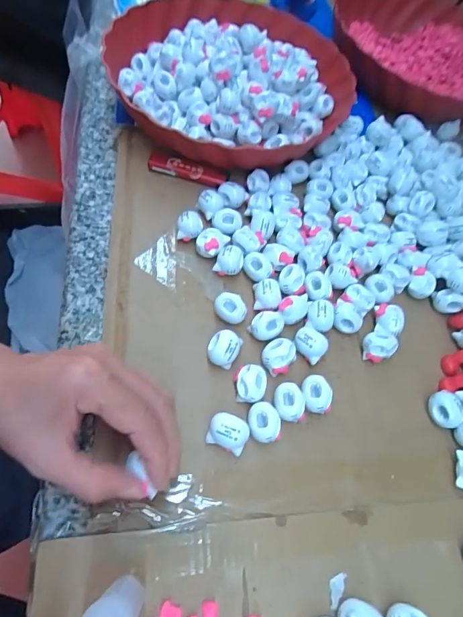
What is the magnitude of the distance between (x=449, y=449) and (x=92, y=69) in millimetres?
508

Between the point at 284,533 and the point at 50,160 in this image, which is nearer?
the point at 284,533

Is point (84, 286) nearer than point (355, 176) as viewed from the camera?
Yes

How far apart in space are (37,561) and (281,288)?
238 millimetres

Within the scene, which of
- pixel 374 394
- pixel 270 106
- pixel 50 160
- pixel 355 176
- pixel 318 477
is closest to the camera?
pixel 318 477

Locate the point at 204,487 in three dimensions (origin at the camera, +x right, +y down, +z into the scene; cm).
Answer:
(-1.7, 11.4, 25.2)

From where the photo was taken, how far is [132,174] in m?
0.38

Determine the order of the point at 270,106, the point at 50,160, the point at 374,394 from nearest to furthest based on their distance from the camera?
the point at 374,394 < the point at 270,106 < the point at 50,160

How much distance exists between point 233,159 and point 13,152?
124.2cm

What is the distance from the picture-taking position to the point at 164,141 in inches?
14.05

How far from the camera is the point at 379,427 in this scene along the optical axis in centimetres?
28.8

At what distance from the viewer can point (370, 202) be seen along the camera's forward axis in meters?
0.38

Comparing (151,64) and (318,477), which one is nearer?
(318,477)

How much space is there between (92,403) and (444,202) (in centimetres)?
34.5

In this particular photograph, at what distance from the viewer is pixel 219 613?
0.22 m

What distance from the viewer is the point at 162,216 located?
13.98 inches

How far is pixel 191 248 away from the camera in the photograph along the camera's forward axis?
33.6 centimetres

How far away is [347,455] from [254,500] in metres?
0.07

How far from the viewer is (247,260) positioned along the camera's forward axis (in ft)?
1.07

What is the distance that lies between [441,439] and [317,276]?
0.500ft

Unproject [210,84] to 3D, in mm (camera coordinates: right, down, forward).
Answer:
(-20, -208, 367)

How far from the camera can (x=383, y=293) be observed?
32.8 centimetres

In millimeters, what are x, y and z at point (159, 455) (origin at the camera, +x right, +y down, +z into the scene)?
(-39, 80, 214)
